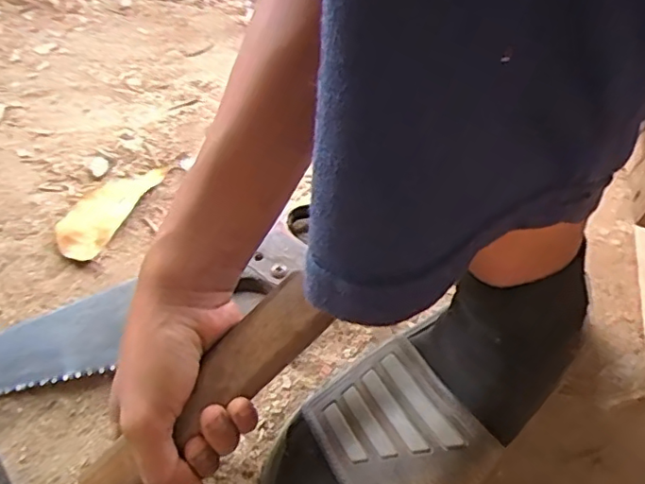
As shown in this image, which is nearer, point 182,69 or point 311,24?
point 311,24

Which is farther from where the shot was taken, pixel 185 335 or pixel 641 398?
pixel 641 398

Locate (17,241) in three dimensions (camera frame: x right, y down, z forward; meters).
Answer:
(-0.242, 0.000, 0.435)

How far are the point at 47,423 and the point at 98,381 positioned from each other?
0.040m

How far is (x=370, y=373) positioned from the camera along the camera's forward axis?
34.0 cm

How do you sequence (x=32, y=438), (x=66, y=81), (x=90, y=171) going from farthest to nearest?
(x=66, y=81), (x=90, y=171), (x=32, y=438)

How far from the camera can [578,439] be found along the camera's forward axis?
0.381m

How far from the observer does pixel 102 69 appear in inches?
22.24

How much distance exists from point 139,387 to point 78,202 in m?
0.236

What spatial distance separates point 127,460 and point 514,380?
0.205m

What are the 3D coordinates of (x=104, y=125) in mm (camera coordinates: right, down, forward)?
(-204, -109, 518)

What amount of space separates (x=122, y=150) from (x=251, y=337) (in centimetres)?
27.1

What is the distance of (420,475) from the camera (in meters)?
0.292

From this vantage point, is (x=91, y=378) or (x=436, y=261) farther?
(x=91, y=378)

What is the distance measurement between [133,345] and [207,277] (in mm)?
51

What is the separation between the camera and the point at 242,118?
29.7cm

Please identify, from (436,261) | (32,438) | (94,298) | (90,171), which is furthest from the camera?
(90,171)

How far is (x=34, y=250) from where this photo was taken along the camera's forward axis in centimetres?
43.0

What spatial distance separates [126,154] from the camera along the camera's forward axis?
492mm

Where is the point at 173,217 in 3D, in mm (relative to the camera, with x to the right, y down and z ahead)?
(-78, -13, 292)

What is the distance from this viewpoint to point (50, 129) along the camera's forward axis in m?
0.507

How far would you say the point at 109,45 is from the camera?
1.953 ft

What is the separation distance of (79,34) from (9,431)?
0.437 metres
